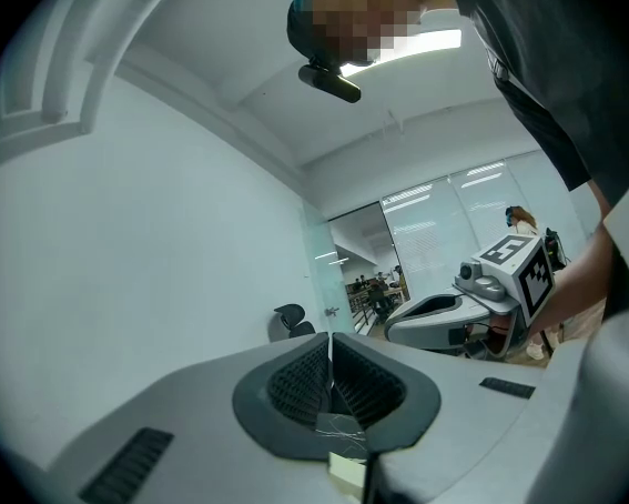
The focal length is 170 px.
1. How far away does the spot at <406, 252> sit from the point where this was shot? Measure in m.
approximately 2.00 metres
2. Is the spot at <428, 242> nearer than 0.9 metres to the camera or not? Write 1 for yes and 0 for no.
0
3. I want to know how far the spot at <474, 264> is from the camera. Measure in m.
approximately 0.15 metres
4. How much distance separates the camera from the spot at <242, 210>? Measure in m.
approximately 1.24 metres
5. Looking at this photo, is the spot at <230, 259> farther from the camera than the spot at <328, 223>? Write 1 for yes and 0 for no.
0
